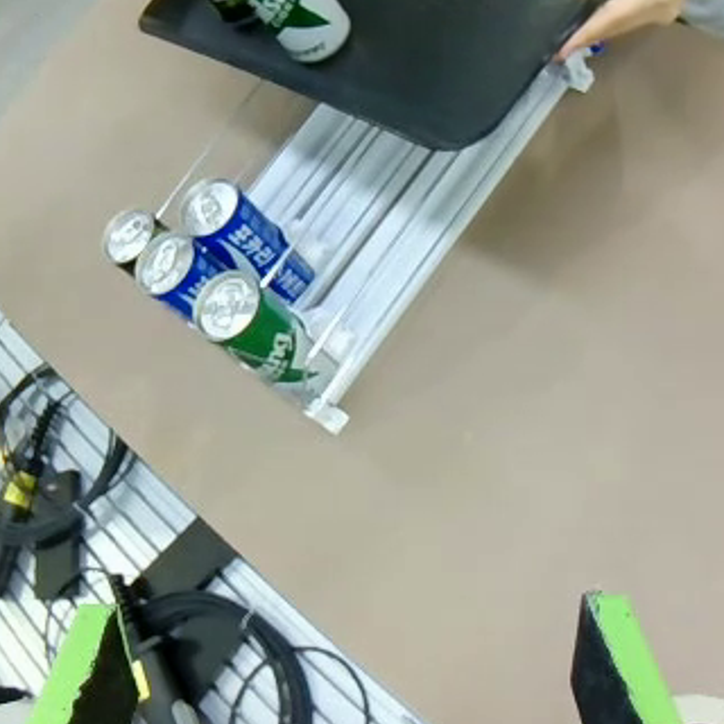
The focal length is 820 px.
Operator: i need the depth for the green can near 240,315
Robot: 55 cm
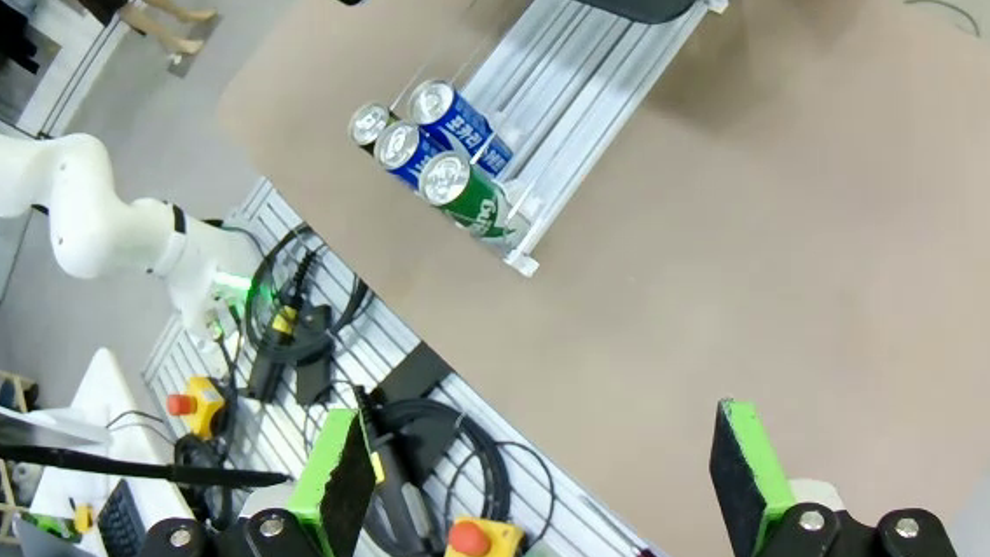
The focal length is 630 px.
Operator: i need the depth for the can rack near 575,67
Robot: 72 cm
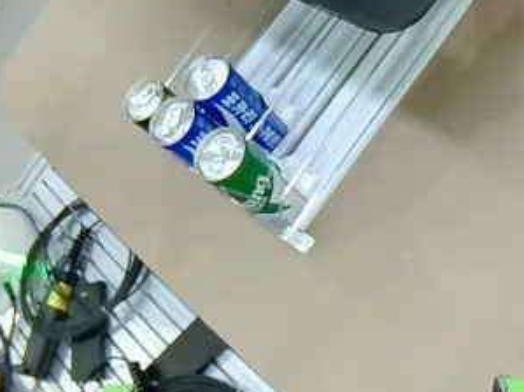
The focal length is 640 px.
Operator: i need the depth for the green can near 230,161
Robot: 55 cm
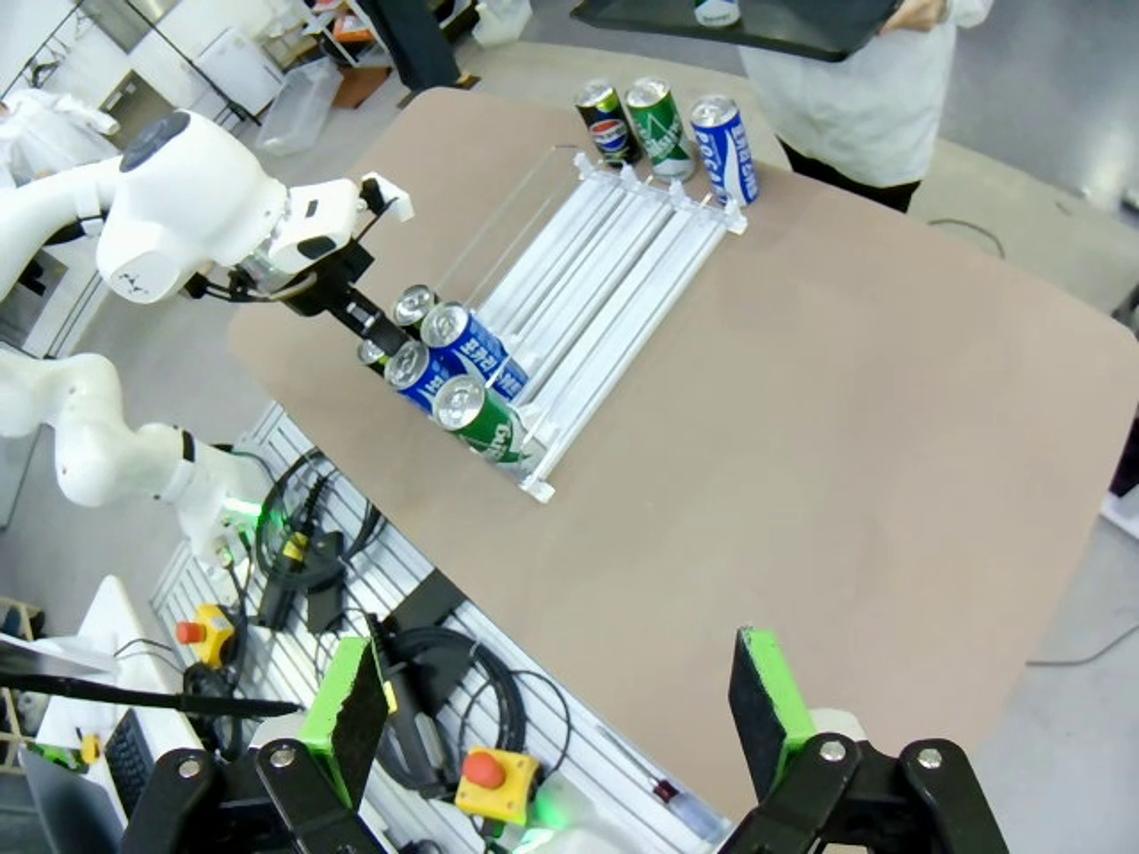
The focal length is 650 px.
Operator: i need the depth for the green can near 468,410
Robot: 55 cm
